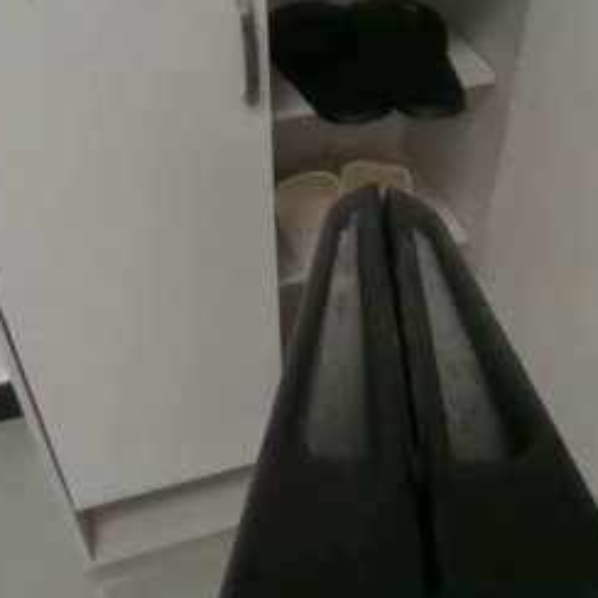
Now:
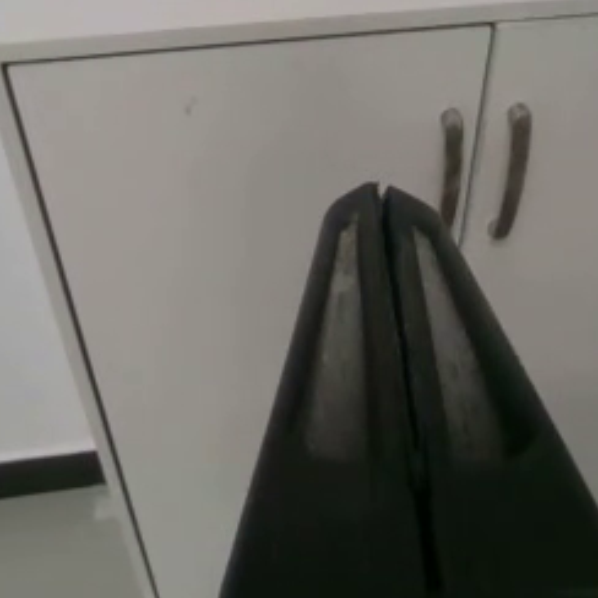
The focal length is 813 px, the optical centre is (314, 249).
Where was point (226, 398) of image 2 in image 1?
[98, 264]
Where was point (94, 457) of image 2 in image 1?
[9, 388]
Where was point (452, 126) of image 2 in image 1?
[245, 6]
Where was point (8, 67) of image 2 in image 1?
out of view
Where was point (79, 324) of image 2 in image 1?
out of view
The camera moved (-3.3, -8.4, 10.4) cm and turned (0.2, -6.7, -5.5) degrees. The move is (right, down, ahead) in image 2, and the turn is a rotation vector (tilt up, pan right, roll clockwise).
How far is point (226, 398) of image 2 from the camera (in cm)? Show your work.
Same point in image 1: (98, 264)
Lens distortion: small
Without the rotation = (98, 264) rotated by (-0.2, 6.7, 5.5) degrees = (196, 251)
Disparity in y = 251 - 398 = -147 px
Pixels from centre = 251 - 249 = 2 px
Depth = (focal length · move down - pixels from centre · move ahead) / disparity = (813 · (-8.4) - 2 · 10.4) / (-147) = (-6829.2 - 20.8) / (-147) = -6850 / (-147) = 46.6 cm
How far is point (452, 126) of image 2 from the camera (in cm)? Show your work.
Same point in image 1: (245, 6)
Lens distortion: small
Without the rotation = (245, 6) rotated by (-0.2, 6.7, 5.5) degrees = (364, 9)
Disparity in y = 9 - 126 = -117 px
Pixels from centre = 9 - 249 = -240 px
Depth = (focal length · move down - pixels from centre · move ahead) / disparity = (813 · (-8.4) - (-240) · 10.4) / (-117) = (-6829.2 - (-2496)) / (-117) = -4333.2 / (-117) = 37.0 cm
